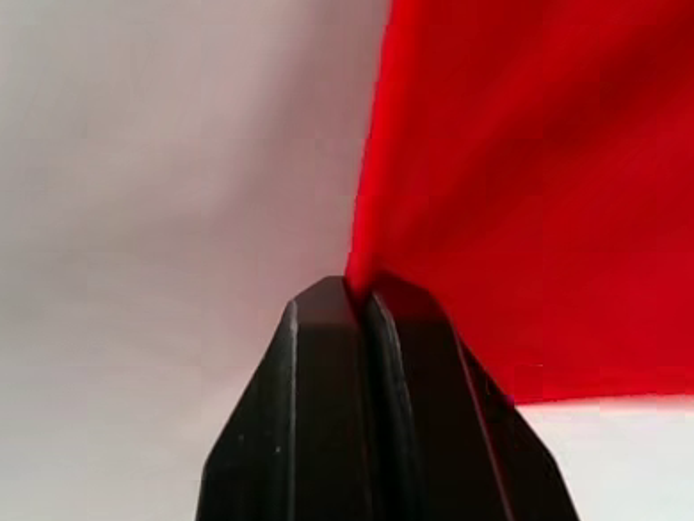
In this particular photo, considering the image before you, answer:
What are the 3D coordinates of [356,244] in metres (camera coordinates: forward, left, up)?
(0.099, -0.001, 0.002)

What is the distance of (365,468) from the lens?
61 millimetres

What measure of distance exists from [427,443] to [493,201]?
0.049 m

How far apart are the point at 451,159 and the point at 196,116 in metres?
0.035

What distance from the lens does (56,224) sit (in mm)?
93

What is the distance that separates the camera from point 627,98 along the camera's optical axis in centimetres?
10.9

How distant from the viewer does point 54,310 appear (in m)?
0.095

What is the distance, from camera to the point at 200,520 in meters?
0.062

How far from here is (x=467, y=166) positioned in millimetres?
98

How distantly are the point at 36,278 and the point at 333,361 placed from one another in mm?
49

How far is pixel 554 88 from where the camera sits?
10.3cm

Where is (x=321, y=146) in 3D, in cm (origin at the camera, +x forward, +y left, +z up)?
(9.9, 0.4, 1.6)

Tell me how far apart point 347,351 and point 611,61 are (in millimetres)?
67

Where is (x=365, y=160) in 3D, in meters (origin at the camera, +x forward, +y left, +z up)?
(0.096, -0.002, 0.014)

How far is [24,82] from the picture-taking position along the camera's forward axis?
8.7 centimetres

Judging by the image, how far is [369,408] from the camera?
2.62 inches

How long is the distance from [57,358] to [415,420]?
2.24 inches
